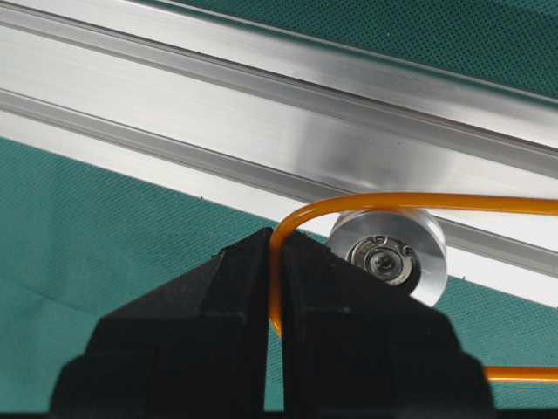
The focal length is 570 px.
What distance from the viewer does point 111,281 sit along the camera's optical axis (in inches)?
10.43

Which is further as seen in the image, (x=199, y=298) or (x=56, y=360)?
(x=56, y=360)

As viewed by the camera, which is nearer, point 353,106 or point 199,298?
point 199,298

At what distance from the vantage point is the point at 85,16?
0.192 meters

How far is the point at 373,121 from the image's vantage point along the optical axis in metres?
0.182

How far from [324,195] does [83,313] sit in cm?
14.9

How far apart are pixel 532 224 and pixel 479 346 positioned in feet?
0.223

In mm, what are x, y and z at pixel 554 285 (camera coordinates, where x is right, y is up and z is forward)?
(90, -22, 183)

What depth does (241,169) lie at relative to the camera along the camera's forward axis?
0.656 ft

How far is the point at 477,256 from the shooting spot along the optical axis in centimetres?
18.6

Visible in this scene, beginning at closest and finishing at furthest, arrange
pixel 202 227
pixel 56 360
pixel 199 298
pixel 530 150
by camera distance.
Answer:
pixel 199 298, pixel 530 150, pixel 202 227, pixel 56 360

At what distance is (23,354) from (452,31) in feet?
0.855

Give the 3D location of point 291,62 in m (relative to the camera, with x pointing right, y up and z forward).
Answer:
(0.005, 0.050, 0.180)

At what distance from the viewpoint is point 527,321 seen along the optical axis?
21.4 centimetres

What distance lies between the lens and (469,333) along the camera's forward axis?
224 mm

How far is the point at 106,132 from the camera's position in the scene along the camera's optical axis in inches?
8.14

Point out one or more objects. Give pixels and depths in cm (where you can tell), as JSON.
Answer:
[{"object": "silver aluminium rail", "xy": [262, 114], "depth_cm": 18.8}, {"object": "rubber", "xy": [276, 289]}, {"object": "small silver pulley", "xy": [388, 253], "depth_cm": 15.3}]
